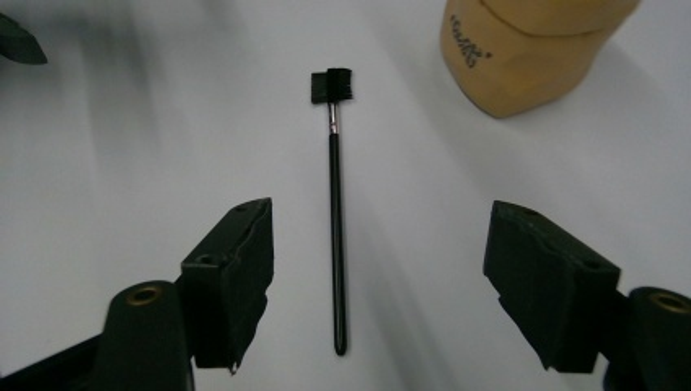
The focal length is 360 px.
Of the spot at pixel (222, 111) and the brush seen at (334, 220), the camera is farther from the spot at pixel (222, 111).
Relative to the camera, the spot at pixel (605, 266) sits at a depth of 3 inches.
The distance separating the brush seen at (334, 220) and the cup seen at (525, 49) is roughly 5 inches.
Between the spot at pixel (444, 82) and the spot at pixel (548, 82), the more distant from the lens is the spot at pixel (444, 82).
